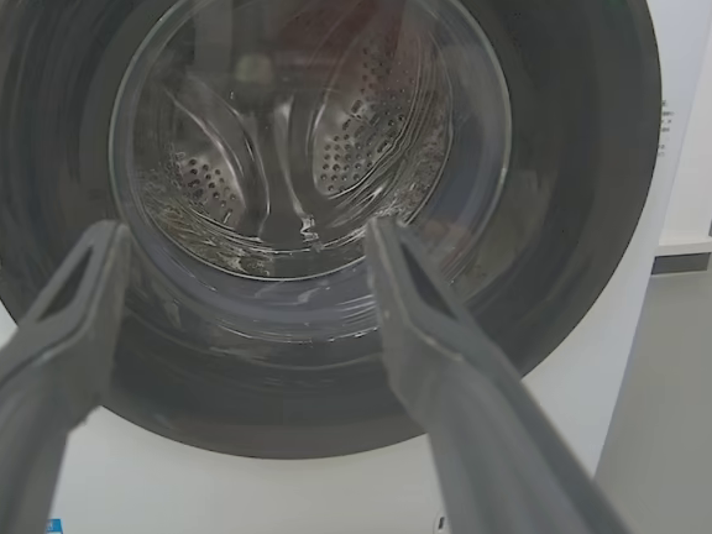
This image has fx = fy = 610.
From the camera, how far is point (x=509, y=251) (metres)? 0.506 m
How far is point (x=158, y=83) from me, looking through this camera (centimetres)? 41.8 cm
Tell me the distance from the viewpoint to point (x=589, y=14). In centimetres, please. 41.1 cm
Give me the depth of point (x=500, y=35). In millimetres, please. 425 mm
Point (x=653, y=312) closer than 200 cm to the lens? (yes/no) yes
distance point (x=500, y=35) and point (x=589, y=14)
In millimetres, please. 56 mm
